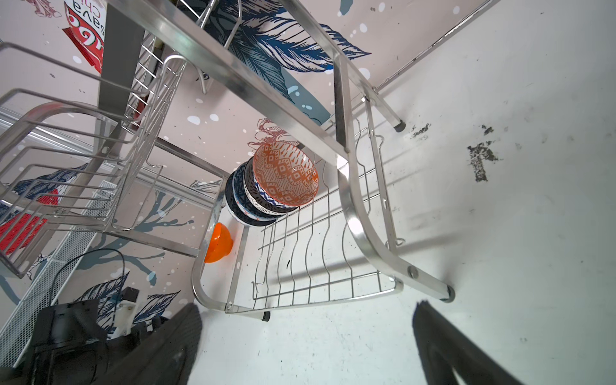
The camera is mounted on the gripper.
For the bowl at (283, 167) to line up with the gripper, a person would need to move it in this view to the right.
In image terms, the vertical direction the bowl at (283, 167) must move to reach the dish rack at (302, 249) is down.
